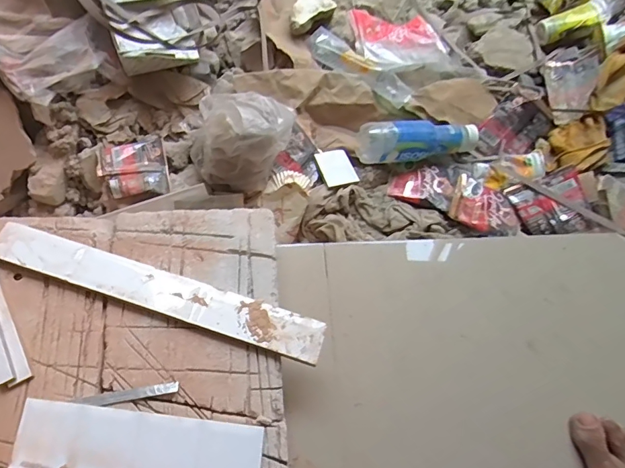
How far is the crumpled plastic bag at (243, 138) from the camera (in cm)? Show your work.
Edge pixels: (192, 144), (287, 144)
True span ≈ 14.3 cm
Span in pixels = 287 − 192 = 95 px
Focal length ≈ 440 px
Depth = focal length × true span ÷ span in pixels = 440 × 14.3 ÷ 95 = 66.2 cm
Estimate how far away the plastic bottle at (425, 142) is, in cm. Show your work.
Edge pixels: (357, 144), (479, 137)
True span ≈ 18.8 cm
Span in pixels = √((479 − 357)² + (144 − 137)²) = 122 px
Depth = focal length × true span ÷ span in pixels = 440 × 18.8 ÷ 122 = 67.8 cm
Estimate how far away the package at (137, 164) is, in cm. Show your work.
Edge pixels: (98, 176), (167, 163)
True span ≈ 11.3 cm
Span in pixels = √((167 − 98)² + (176 − 163)²) = 70 px
Depth = focal length × true span ÷ span in pixels = 440 × 11.3 ÷ 70 = 71.0 cm
